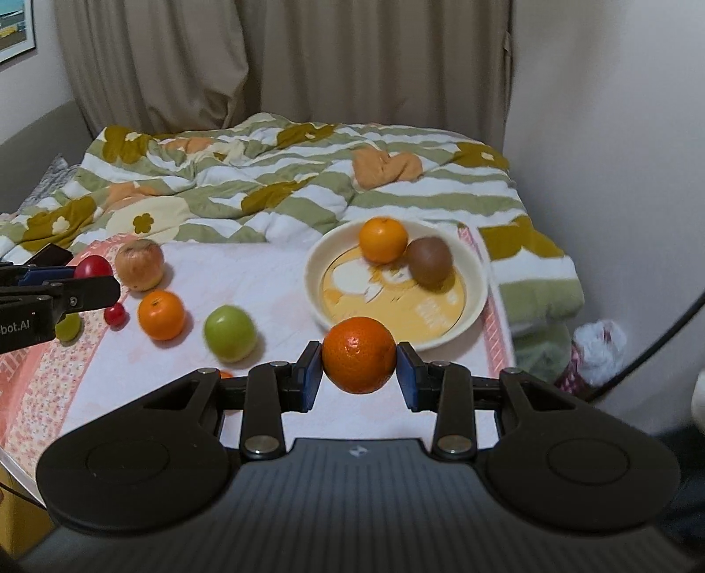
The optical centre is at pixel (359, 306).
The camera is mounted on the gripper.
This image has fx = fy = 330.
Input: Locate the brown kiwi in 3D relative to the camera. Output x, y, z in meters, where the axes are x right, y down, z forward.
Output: 0.078, -0.014, 0.350
